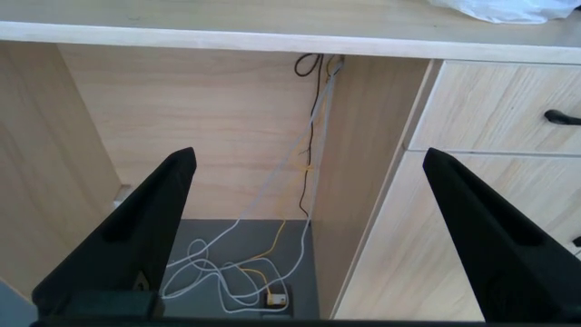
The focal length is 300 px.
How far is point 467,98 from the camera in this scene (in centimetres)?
35.7

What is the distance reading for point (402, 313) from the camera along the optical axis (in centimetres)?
80.2

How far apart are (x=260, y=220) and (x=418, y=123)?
3.089ft

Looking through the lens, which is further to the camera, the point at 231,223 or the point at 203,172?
the point at 231,223

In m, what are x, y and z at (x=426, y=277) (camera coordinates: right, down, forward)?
(0.307, 0.248, 0.666)

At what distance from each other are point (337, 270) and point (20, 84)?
33.47 inches

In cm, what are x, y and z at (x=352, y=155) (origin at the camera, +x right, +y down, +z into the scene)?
(14.0, -2.2, 65.3)

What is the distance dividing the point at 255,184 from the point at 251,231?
20.3 cm

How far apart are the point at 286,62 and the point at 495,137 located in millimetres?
557

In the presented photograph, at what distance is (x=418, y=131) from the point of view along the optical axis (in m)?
0.39

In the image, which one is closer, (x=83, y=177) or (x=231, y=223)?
(x=83, y=177)

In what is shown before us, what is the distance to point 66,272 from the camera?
70 millimetres

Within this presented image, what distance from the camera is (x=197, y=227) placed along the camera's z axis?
1.20 meters

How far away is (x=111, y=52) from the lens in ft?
2.57

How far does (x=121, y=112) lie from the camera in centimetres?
90.0

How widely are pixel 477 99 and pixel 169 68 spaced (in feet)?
2.42

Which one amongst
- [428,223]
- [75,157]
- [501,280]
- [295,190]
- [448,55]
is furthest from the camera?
[295,190]

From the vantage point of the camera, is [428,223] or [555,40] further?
[428,223]

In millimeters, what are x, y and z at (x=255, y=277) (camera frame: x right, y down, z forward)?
(-117, 403, 1086)

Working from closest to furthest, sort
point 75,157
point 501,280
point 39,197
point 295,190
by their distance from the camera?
point 501,280 → point 39,197 → point 75,157 → point 295,190

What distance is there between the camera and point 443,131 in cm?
38.8

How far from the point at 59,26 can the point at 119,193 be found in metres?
0.89

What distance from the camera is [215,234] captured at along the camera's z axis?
1.19 metres
